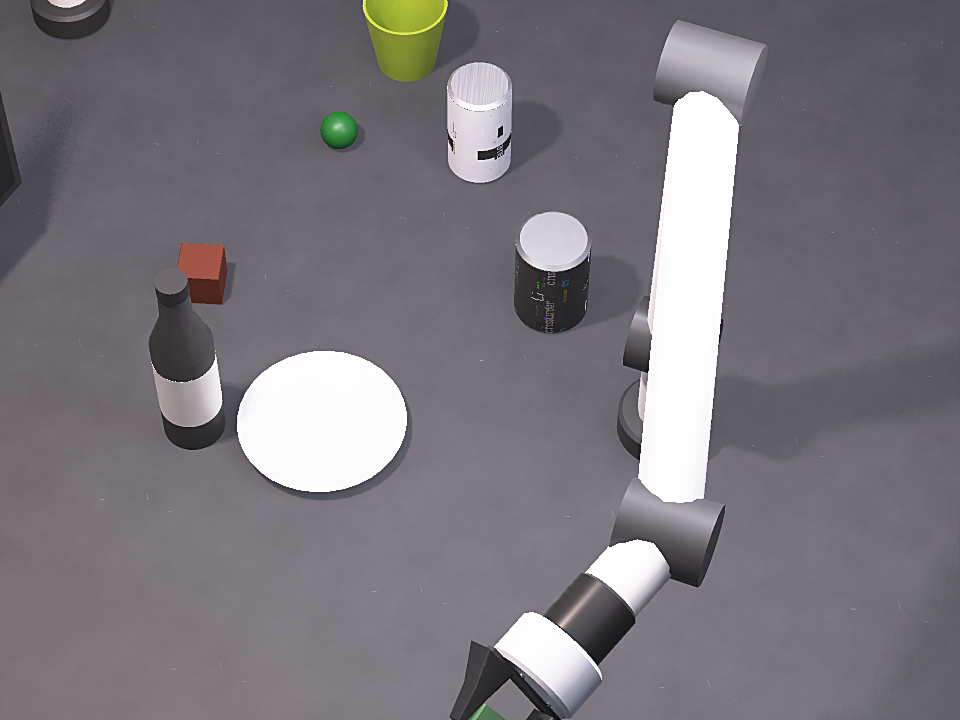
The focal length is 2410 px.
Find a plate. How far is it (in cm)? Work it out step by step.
Location: (321, 421)
Endpoints: (237, 421), (406, 421)
Size in pixels = 406 − 237 = 169 px
True size ≈ 16.4 cm
Depth = focal length × true size ÷ size in pixels = 2410 × 16.4 ÷ 169 = 233.9 cm
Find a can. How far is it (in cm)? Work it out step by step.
Location: (479, 122)
Endpoints: (479, 62), (479, 182)
Size in pixels = 182 − 62 = 120 px
True size ≈ 13.1 cm
Depth = focal length × true size ÷ size in pixels = 2410 × 13.1 ÷ 120 = 263.1 cm
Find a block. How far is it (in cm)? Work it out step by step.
Location: (204, 271)
Endpoints: (200, 302), (203, 244)
Size in pixels = √((203 − 200)² + (302 − 244)²) = 58 px
True size ≈ 5.8 cm
Depth = focal length × true size ÷ size in pixels = 2410 × 5.8 ÷ 58 = 241.0 cm
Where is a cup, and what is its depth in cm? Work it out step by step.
Location: (405, 35)
Endpoints: (372, 41), (439, 41)
Size in pixels = 439 − 372 = 67 px
True size ≈ 7.1 cm
Depth = focal length × true size ÷ size in pixels = 2410 × 7.1 ÷ 67 = 255.4 cm
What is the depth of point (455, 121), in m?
2.46
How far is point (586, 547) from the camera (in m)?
2.27
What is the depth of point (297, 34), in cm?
264.9
